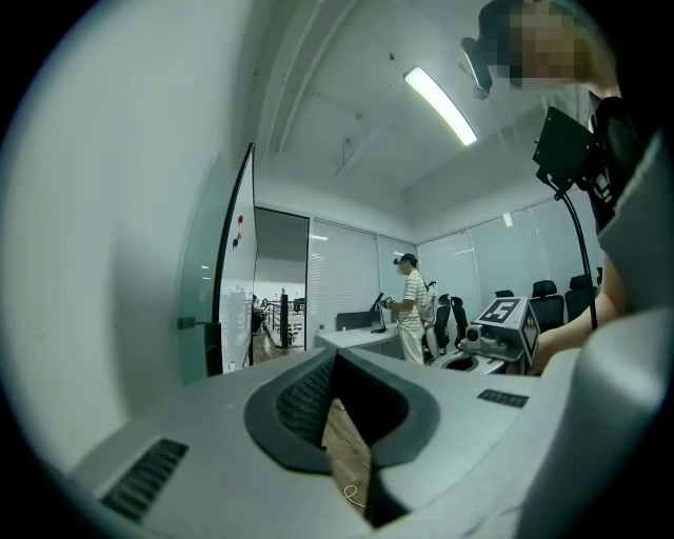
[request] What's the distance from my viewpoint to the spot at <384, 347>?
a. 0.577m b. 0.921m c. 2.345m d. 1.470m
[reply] c
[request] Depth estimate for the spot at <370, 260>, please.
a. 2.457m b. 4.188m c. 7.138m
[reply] a
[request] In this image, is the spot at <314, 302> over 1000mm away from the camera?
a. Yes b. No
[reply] a
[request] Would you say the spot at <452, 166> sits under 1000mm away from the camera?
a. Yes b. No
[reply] b
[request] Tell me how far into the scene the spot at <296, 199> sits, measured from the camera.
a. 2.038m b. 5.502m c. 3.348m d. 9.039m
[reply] a
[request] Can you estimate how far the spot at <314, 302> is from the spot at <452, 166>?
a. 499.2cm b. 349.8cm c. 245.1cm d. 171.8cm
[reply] b
